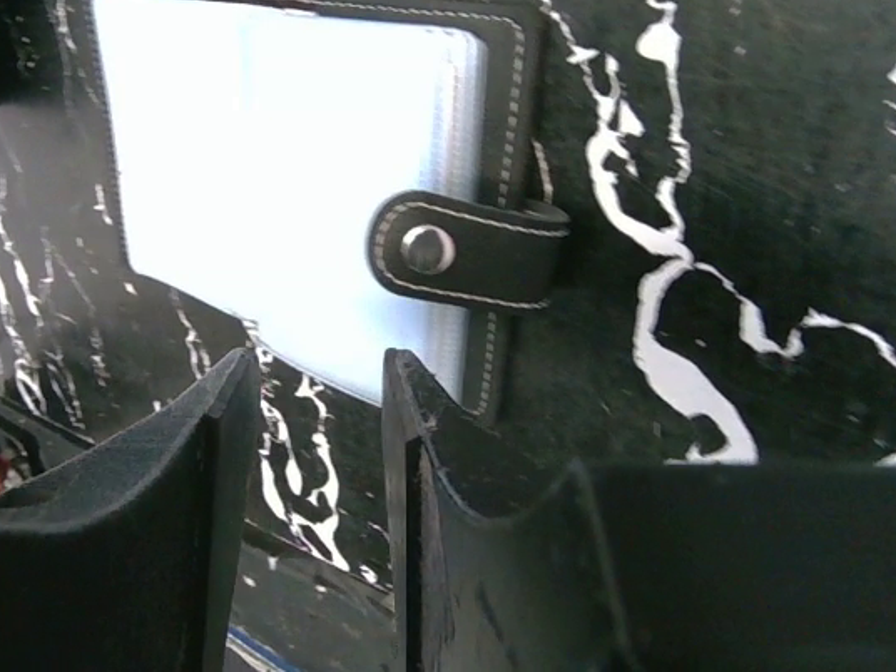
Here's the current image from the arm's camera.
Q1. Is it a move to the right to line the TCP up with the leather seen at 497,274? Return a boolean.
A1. True

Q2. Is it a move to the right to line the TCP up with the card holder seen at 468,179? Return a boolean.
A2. True

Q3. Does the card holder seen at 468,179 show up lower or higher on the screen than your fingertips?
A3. Higher.

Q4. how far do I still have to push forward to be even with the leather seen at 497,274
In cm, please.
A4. 1.3 cm.

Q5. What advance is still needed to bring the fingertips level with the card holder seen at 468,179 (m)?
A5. 0.037 m.

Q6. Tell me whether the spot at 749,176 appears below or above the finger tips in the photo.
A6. Above.

